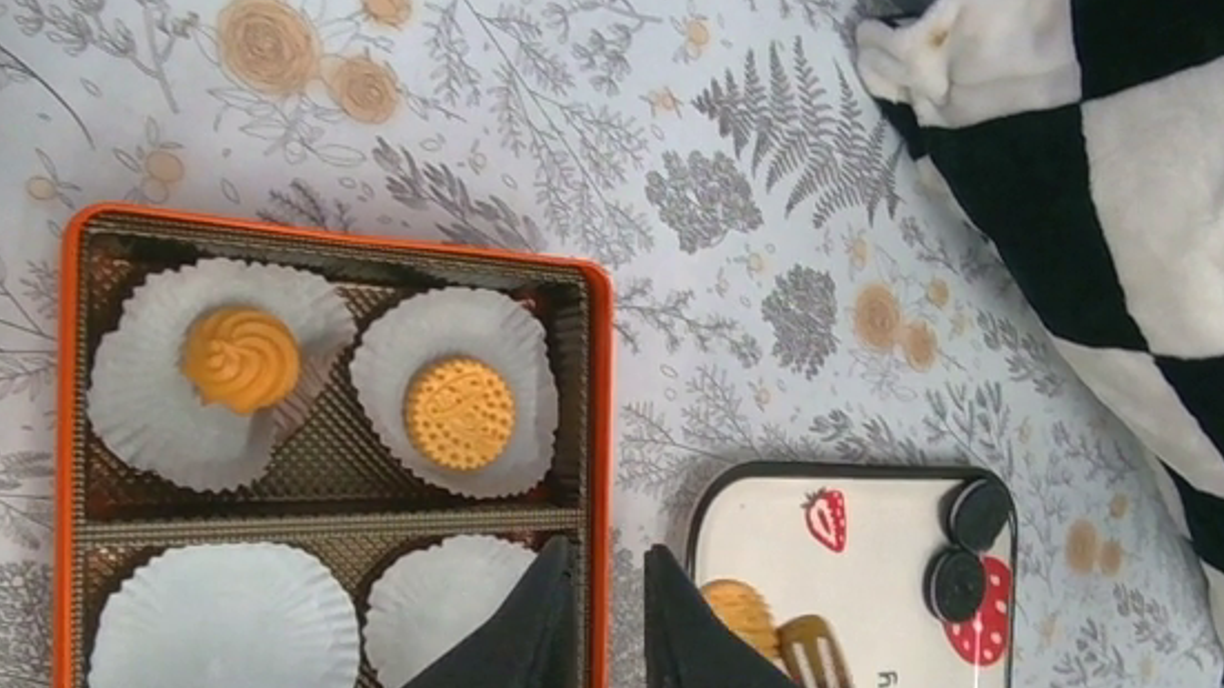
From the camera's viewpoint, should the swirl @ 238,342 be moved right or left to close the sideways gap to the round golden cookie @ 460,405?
Right.

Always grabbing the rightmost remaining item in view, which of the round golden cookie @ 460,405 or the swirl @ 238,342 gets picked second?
The swirl.

